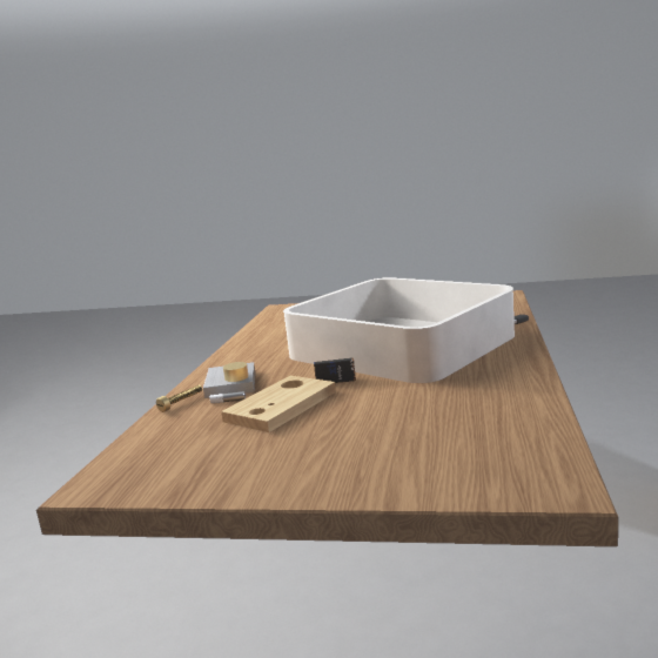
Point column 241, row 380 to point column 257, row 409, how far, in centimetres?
10.5
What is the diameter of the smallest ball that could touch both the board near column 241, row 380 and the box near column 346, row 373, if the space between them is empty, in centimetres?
8.2
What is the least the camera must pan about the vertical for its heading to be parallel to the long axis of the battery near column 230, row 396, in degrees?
88
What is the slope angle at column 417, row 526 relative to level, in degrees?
90
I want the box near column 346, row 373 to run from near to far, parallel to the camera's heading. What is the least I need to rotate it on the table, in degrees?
90
